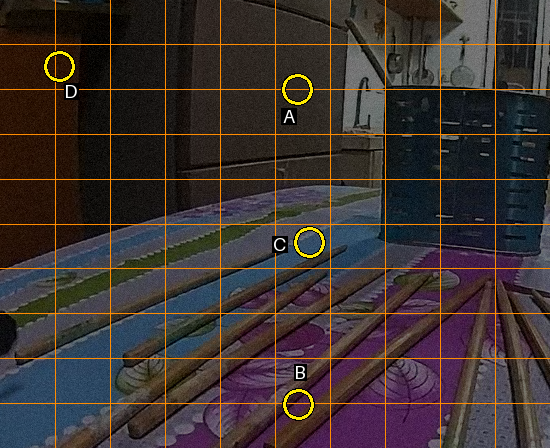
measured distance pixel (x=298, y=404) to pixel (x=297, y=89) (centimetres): 106.8
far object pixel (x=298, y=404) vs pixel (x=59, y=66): pixel (x=59, y=66)
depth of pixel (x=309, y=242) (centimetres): 44.0
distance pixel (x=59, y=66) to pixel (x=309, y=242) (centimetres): 78.2
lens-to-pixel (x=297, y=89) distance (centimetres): 117.3
